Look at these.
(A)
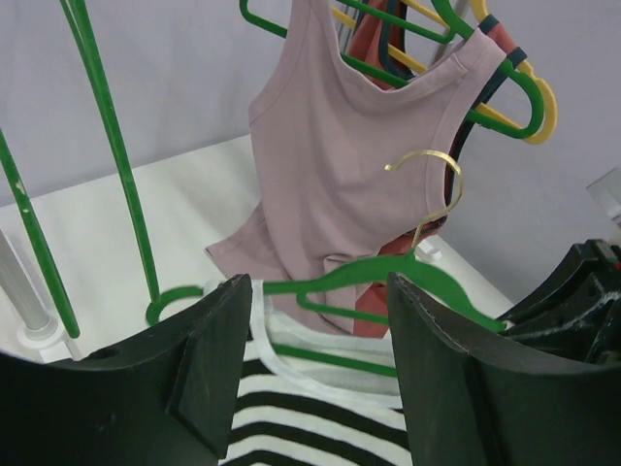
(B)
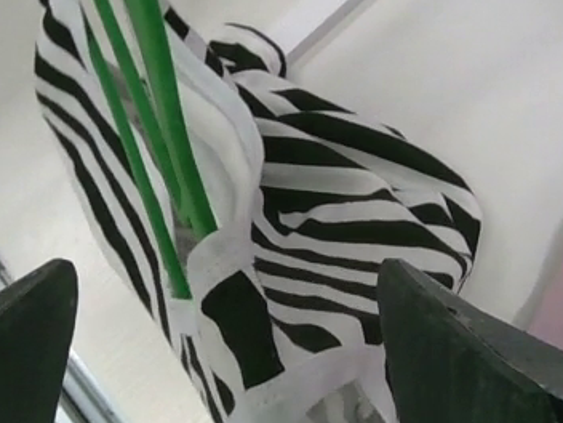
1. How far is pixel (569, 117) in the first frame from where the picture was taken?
Roughly 0.607 m.
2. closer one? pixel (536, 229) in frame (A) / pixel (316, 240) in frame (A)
Pixel (316, 240) in frame (A).
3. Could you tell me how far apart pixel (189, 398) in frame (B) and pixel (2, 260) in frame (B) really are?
Roughly 0.187 m.
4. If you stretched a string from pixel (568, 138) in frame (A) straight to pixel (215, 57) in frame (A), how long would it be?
Roughly 0.639 m.
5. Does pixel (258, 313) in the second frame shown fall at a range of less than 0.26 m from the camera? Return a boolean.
True
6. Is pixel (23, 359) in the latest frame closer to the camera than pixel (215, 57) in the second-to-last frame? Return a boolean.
True
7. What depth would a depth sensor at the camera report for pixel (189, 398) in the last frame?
Roughly 0.444 m.
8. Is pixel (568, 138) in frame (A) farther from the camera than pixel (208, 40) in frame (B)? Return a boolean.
True
